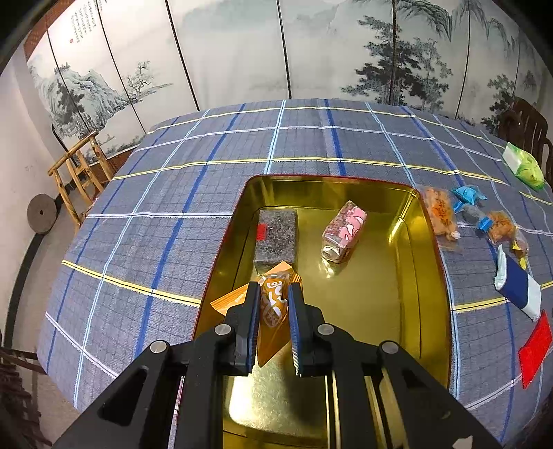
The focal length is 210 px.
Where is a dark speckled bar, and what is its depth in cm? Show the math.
Position in the image: (277, 238)
Edges: (256, 240), (296, 242)
Span in pixels = sqrt((296 - 256)^2 + (242 - 240)^2) = 40 px
Physical span ≈ 3.5 cm
Distance from the camera = focal length * physical span / span in pixels = 210 * 3.5 / 40 = 18.4 cm
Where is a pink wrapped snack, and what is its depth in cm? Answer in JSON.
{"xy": [342, 231], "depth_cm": 17.6}
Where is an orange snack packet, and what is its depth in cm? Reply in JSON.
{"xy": [273, 304], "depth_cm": 11.3}
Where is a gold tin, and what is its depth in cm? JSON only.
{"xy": [429, 242], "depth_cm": 14.9}
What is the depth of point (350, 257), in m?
0.197
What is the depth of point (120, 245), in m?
0.246
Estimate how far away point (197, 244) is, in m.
0.229
